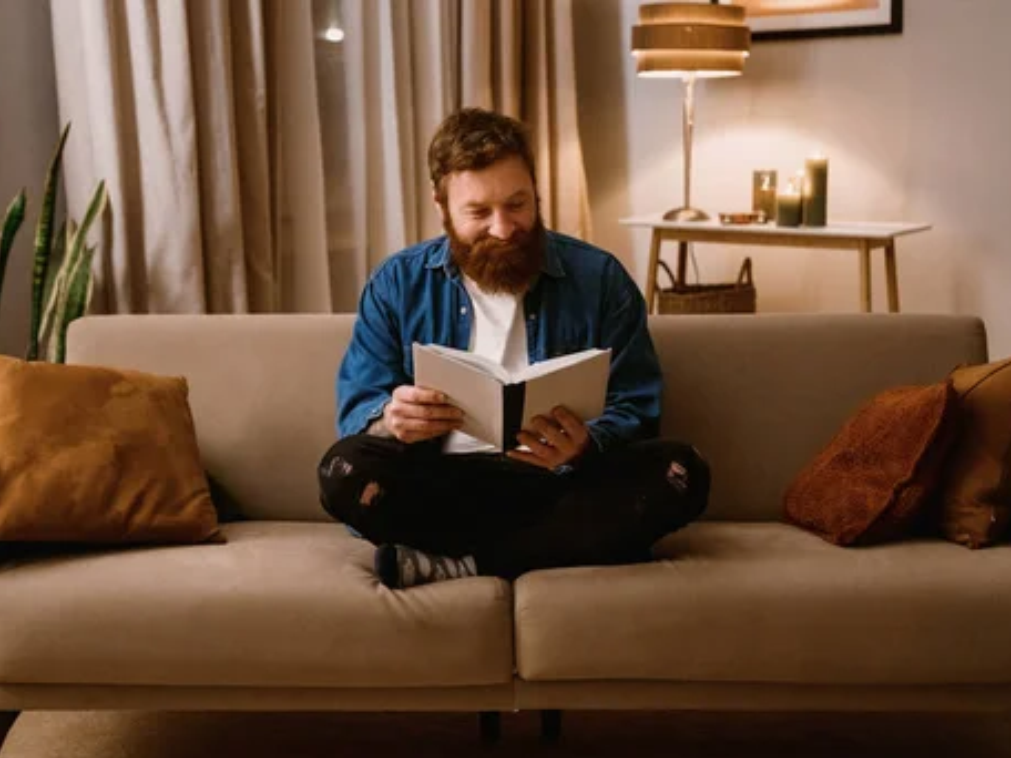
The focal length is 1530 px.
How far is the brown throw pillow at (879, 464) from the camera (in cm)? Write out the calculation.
Opposite edges: (942, 380), (852, 547)
True size ≈ 29.0 cm
Size in the image = sqrt((942 - 852)^2 + (547 - 380)^2) = 190 px
Depth = focal length * true size / size in the image = 1530 * 29.0 / 190 = 233.5 cm
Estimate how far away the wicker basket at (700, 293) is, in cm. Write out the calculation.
Opposite edges: (656, 293), (756, 291)
True size ≈ 30.0 cm
Size in the image = sqrt((756 - 656)^2 + (293 - 291)^2) = 100 px
Depth = focal length * true size / size in the image = 1530 * 30.0 / 100 = 459.0 cm
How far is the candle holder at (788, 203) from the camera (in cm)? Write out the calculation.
Opposite edges: (789, 182), (789, 227)
True size ≈ 13.1 cm
Size in the image = 227 - 182 = 45 px
Depth = focal length * true size / size in the image = 1530 * 13.1 / 45 = 445.4 cm
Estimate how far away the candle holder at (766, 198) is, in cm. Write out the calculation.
Opposite edges: (764, 169), (763, 221)
True size ≈ 15.7 cm
Size in the image = sqrt((764 - 763)^2 + (221 - 169)^2) = 52 px
Depth = focal length * true size / size in the image = 1530 * 15.7 / 52 = 461.9 cm
